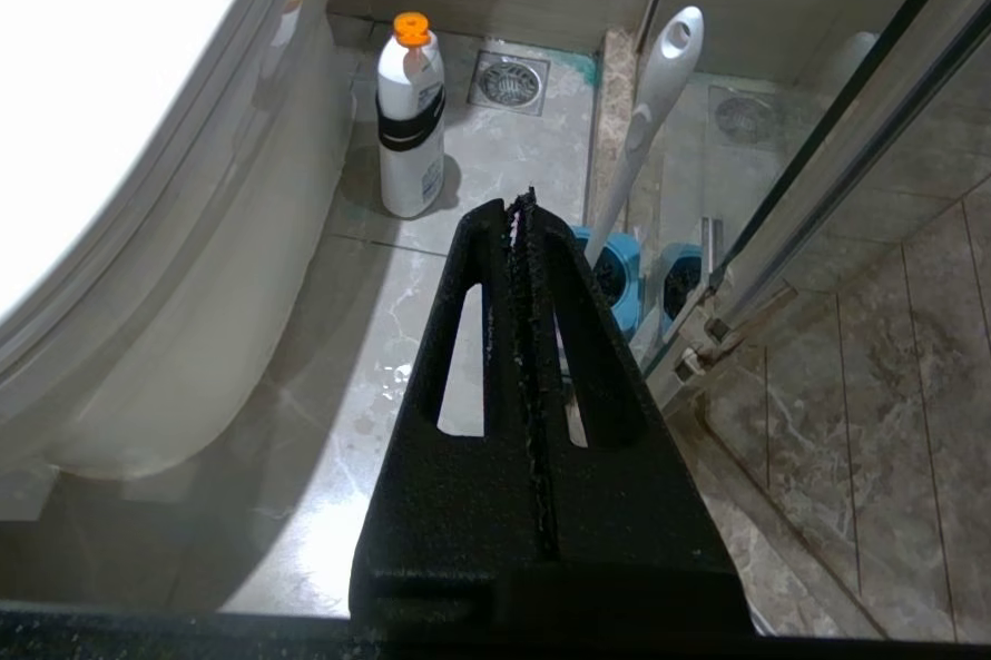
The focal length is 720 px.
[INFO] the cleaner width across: 68 millimetres
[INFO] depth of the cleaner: 703 millimetres
